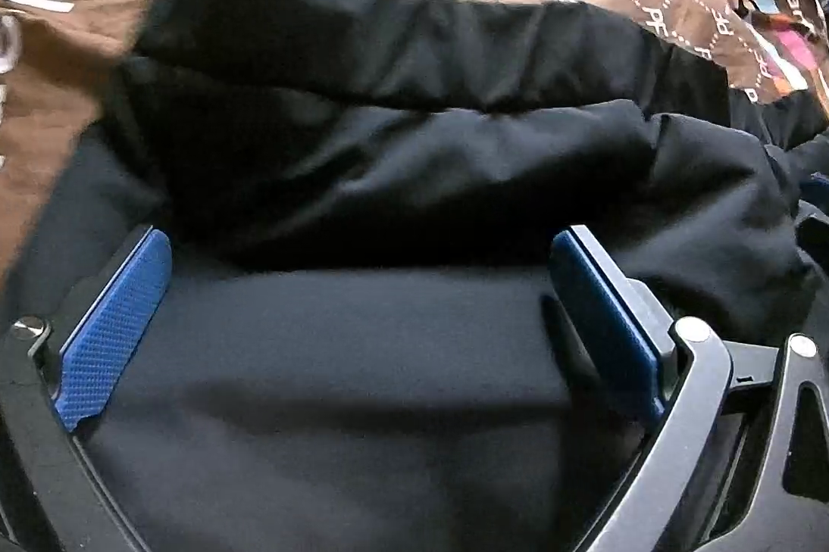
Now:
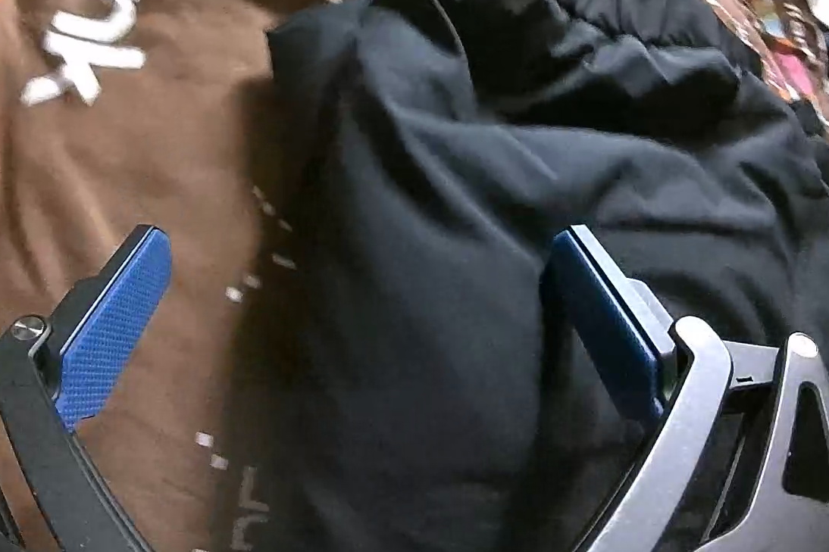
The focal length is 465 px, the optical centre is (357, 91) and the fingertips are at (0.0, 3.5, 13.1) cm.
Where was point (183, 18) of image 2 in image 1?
[33, 119]
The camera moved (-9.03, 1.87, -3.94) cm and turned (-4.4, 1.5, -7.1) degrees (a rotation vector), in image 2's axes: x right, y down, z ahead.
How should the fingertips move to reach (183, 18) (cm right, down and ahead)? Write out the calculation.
In image 1: (33, 119)
Lens distortion: too large to triangulate
Estimated depth: about 25.4 cm
Right of the camera: about -10.1 cm
Down from the camera: about -4.2 cm
From the fingertips = (right, down, depth) - fingertips = (-10.1, -4.2, 25.4) - (0.0, 3.5, 13.1) = (-10.1, -7.7, 12.3) cm
Is that point where the fingertips would close? no
